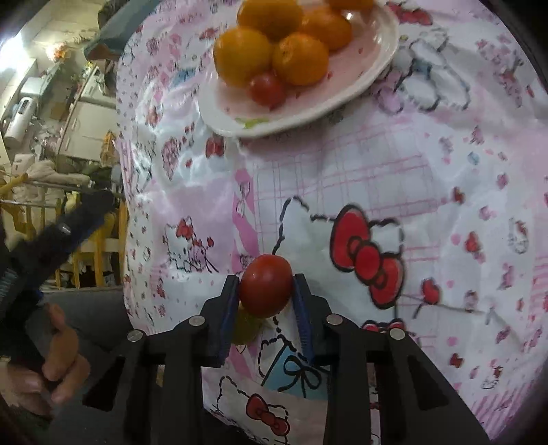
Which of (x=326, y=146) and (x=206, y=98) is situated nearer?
(x=326, y=146)

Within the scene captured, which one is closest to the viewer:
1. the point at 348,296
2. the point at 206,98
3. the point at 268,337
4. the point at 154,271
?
the point at 348,296

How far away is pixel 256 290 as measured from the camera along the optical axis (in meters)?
0.11

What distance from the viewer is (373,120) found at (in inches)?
4.05

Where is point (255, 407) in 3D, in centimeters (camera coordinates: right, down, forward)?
(-0.8, 14.2, 12.3)

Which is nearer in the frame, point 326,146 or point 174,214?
point 326,146

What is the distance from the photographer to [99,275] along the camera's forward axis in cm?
120.3

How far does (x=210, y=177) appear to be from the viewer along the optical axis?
188 mm

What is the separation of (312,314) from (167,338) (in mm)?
61

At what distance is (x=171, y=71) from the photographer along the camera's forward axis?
0.24 m

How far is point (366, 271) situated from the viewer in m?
0.10

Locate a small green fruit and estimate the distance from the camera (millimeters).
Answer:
(245, 327), 126 millimeters

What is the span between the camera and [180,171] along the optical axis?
0.21m

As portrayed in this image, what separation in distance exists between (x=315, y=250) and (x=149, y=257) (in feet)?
0.65

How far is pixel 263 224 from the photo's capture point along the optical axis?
0.15m

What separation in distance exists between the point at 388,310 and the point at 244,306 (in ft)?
0.27

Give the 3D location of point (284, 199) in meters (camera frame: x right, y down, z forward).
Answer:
(0.013, -0.020, 0.143)

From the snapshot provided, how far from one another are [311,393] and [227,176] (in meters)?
0.18
